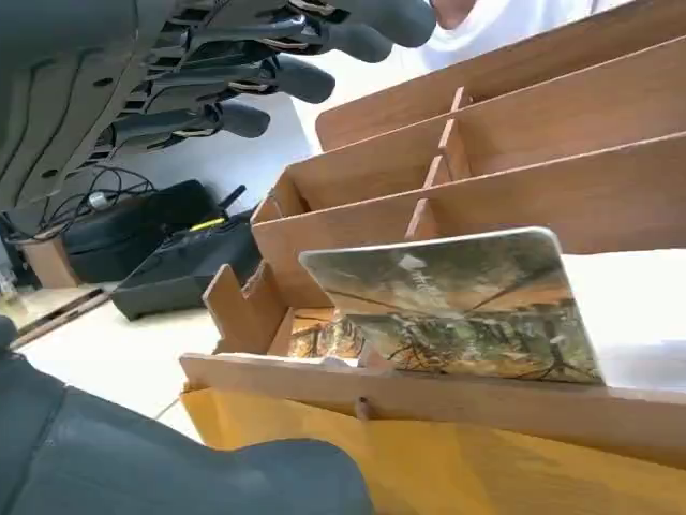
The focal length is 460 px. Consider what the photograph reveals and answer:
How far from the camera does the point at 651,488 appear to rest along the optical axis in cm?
9.8

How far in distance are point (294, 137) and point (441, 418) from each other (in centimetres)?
56.6

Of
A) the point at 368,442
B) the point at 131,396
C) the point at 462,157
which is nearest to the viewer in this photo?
the point at 368,442

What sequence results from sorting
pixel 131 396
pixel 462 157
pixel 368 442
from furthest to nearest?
pixel 131 396 → pixel 462 157 → pixel 368 442

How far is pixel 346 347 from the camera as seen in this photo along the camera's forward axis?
21.3 cm

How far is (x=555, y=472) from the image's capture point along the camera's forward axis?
0.364 feet

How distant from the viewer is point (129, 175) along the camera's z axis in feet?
2.87

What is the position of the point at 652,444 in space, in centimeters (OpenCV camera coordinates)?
(6.4, 3.9, 9.6)

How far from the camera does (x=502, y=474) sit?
121mm

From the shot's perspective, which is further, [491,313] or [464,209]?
[464,209]

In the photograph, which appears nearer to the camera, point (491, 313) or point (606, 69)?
point (491, 313)

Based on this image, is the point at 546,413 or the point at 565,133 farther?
the point at 565,133

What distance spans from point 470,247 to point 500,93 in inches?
6.39

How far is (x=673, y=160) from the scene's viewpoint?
13.3 cm

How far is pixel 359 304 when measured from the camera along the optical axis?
112 millimetres

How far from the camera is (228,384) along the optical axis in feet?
0.60

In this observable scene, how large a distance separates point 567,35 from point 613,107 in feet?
0.14

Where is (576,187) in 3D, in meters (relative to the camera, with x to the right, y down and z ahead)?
(0.075, -0.023, 0.150)

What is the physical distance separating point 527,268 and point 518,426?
0.05 metres

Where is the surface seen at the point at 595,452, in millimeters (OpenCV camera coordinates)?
(56, 44, 103)

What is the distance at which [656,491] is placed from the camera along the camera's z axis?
0.321 feet

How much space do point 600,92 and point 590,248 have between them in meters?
0.07

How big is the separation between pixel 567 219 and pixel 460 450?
8.4 centimetres
